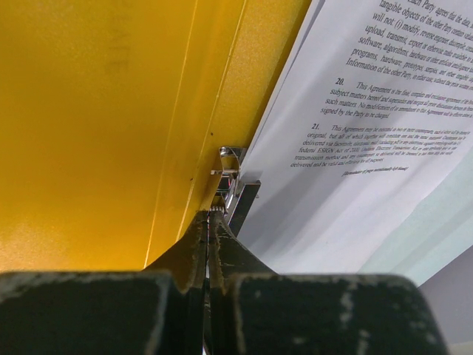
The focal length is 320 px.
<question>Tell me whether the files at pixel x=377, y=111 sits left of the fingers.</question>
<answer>No</answer>
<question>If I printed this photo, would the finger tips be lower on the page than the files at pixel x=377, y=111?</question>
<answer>Yes</answer>
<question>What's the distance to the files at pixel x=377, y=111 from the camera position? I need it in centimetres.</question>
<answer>Roughly 14.9 cm</answer>
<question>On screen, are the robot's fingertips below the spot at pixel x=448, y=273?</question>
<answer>No</answer>
